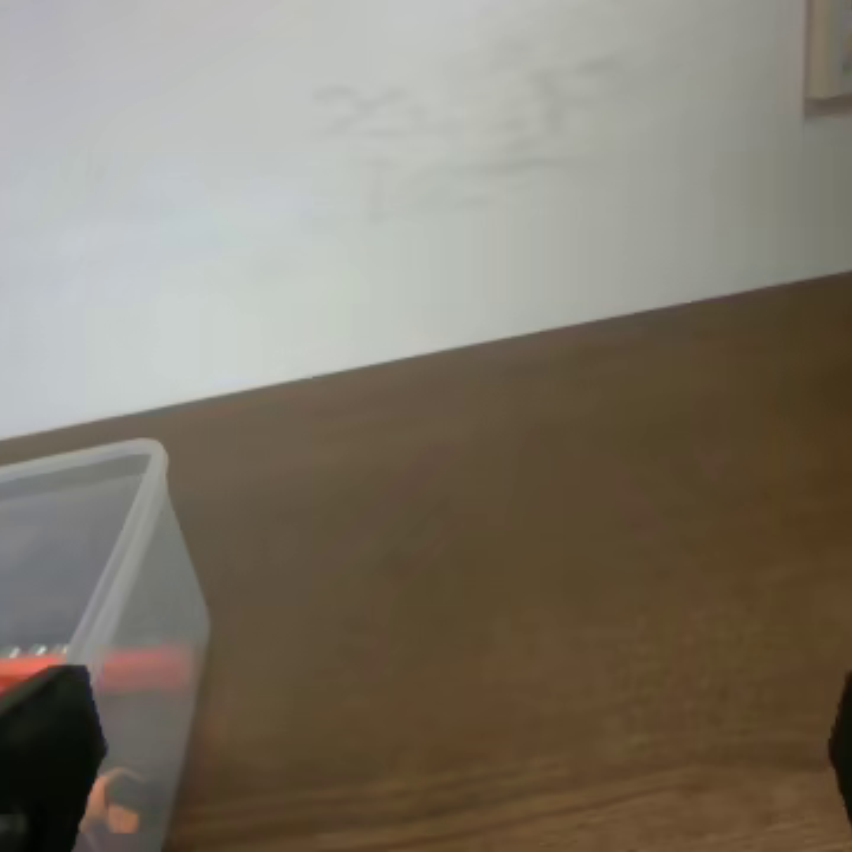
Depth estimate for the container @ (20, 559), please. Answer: ~354 millimeters.
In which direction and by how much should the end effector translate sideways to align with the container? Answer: 204 millimeters to the left.
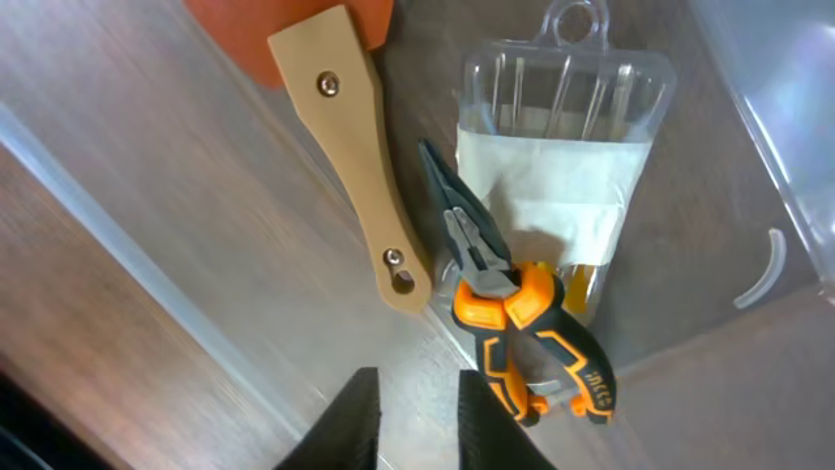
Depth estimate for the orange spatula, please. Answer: ~162 millimeters.
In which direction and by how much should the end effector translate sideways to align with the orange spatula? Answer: 41 millimeters to the left.
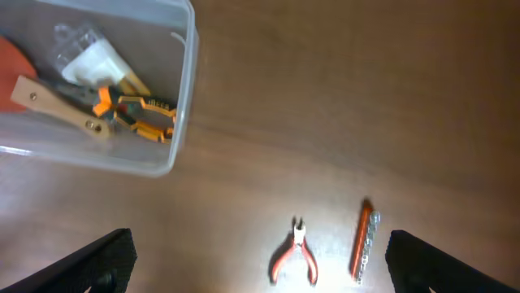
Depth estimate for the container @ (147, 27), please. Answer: ~351 millimeters.
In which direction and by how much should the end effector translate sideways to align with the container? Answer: 150 millimeters to the left.
